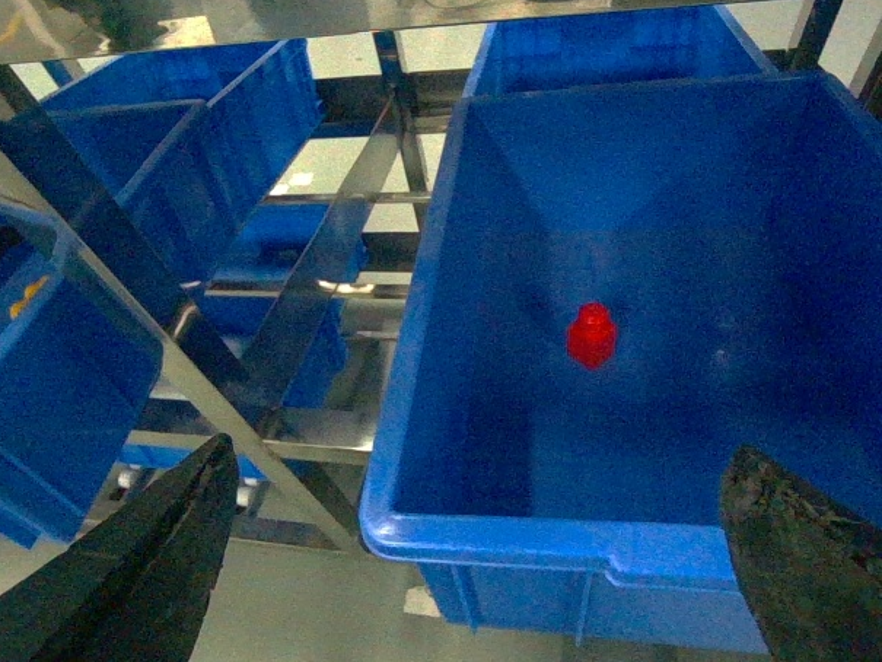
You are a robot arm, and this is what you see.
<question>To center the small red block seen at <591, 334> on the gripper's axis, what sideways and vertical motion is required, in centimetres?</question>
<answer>13.0 centimetres to the right, 19.6 centimetres down.</answer>
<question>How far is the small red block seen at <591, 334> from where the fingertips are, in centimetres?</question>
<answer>43.5 centimetres.</answer>
